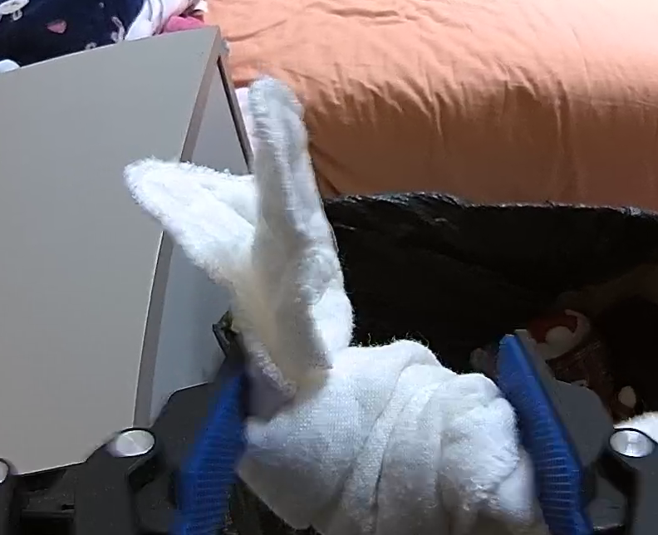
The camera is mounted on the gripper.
The spot at pixel <400, 459> lies at roughly 9.6 cm from the camera.
The spot at pixel <641, 177> is at a depth of 85.3 cm.
The range from the camera to the spot at pixel <14, 169> is 30.5 cm.
